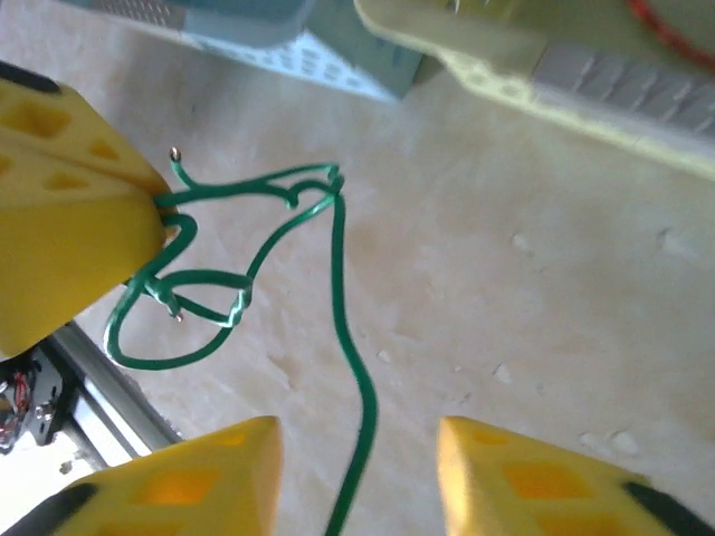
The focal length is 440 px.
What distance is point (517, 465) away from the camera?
2.78 inches

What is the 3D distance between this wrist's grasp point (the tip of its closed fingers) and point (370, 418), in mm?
118

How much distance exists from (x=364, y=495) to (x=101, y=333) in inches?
9.65

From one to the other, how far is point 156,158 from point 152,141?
0.015 metres

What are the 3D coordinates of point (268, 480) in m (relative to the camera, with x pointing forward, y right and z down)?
(0.082, -0.017, 0.039)

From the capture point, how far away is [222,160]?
0.275m

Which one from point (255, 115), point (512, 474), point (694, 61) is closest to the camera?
point (512, 474)

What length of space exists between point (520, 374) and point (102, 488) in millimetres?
153

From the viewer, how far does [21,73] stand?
0.307 ft

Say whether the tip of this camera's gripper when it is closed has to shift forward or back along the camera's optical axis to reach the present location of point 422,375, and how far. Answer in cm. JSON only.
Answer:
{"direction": "forward", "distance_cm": 10.5}

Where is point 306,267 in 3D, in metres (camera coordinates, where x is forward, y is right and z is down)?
(0.236, -0.027, -0.003)

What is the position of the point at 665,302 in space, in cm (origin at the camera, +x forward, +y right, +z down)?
(15.3, 10.8, 1.0)

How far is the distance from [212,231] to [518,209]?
184 mm

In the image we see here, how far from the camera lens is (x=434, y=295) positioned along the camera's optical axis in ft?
0.649

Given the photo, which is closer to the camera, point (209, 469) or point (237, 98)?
point (209, 469)

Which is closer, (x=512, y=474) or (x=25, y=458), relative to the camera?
(x=512, y=474)

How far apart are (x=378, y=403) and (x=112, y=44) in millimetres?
354

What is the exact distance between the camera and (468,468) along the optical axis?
0.236ft

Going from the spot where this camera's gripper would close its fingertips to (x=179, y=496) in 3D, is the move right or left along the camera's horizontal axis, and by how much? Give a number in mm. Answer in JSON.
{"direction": "left", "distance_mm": 29}

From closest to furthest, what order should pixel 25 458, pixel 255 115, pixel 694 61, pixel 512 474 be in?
pixel 512 474, pixel 694 61, pixel 255 115, pixel 25 458

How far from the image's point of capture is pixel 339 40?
15.2 cm

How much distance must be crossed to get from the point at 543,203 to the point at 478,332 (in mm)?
59

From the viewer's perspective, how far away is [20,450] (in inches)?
15.29

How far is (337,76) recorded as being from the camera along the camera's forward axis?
0.648ft

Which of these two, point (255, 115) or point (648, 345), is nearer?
point (648, 345)

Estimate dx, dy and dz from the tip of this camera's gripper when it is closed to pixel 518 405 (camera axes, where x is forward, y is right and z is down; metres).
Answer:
(0.083, 0.064, 0.018)

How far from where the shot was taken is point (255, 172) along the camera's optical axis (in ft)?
0.853
